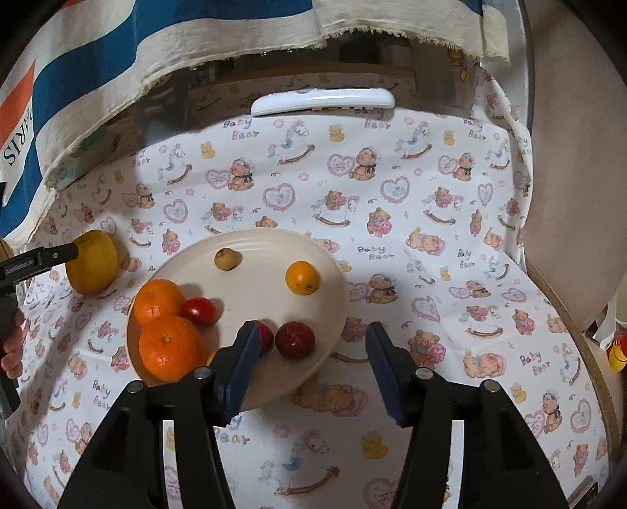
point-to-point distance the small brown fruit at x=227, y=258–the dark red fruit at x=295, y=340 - 0.12m
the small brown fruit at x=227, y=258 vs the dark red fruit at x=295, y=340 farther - The small brown fruit
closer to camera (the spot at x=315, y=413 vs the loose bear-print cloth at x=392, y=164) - The spot at x=315, y=413
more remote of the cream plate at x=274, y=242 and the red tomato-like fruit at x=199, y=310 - The cream plate
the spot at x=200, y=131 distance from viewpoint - 0.20m
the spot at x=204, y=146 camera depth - 0.21m
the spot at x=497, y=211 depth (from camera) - 0.25m
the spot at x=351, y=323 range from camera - 0.19m
